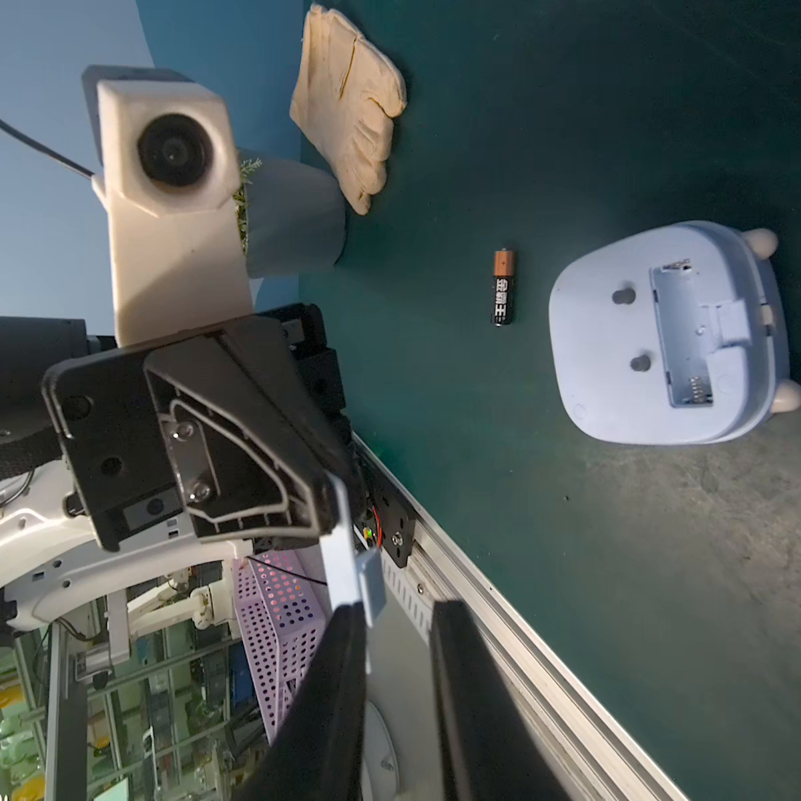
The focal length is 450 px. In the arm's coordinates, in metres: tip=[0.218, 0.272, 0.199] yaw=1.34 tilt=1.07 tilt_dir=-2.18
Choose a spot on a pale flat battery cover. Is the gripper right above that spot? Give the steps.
Pale flat battery cover: pixel (347, 555)
Where the gripper would land: (791, 476)
Error right in the picture ≈ -0.024 m
Error up in the picture ≈ 0.007 m (as if seen from straight overhead; perspective puts the point's pixel below the landing spot)
Picture right, in the arm's axes = (cos(yaw), sin(yaw)) = (cos(1.34), sin(1.34)) = (0.229, 0.973)
Picture up, in the arm's axes = (-sin(yaw), cos(yaw)) = (-0.973, 0.229)
Move = error right × picture right + error up × picture up = -0.024 × (0.229, 0.973) + 0.007 × (-0.973, 0.229) = (-0.012, -0.022) m
Goal = tip + move = (0.218, 0.272) + (-0.012, -0.022) = (0.206, 0.250) m
Distance to move = √((-0.012)² + (-0.022)²) = 0.025 m
Lined up (within 0.02 m)? 0.025 ≥ 0.02, so no
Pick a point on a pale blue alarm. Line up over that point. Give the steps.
Pale blue alarm: pixel (623, 334)
Where the gripper would land: (791, 476)
Error right in the picture ≈ -0.052 m
Error up in the picture ≈ 0.055 m
Picture right, in the arm's axes = (cos(yaw), sin(yaw)) = (cos(1.34), sin(1.34)) = (0.229, 0.973)
Picture up, in the arm's axes = (-sin(yaw), cos(yaw)) = (-0.973, 0.229)
Move = error right × picture right + error up × picture up = -0.052 × (0.229, 0.973) + 0.055 × (-0.973, 0.229) = (-0.065, -0.038) m
Goal = tip + move = (0.218, 0.272) + (-0.065, -0.038) = (0.153, 0.234) m
Distance to move = √((-0.065)² + (-0.038)²) = 0.075 m
Lined up already (within 0.02 m)? 0.075 ≥ 0.02, so no
